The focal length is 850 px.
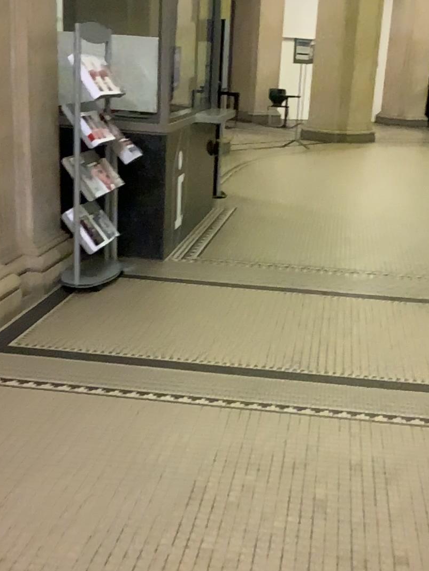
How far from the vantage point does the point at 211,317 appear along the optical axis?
494 cm

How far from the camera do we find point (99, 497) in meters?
2.91

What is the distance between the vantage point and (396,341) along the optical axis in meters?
4.66

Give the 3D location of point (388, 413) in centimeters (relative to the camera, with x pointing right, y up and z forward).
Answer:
(77, -57, 373)

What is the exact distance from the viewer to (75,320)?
4.81m

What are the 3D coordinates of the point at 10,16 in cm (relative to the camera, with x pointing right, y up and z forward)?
(-115, 152, 497)

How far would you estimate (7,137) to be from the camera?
4.97 meters

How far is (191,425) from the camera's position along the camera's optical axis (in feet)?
11.6

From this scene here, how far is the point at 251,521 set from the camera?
9.20 feet

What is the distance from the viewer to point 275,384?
13.0 feet

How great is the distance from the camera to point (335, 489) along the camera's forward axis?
3047 millimetres
